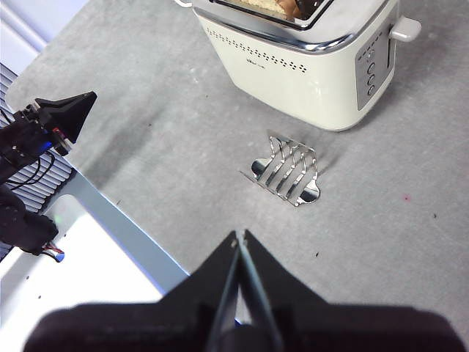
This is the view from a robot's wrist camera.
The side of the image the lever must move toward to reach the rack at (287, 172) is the left.
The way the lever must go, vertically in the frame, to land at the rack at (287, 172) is down.
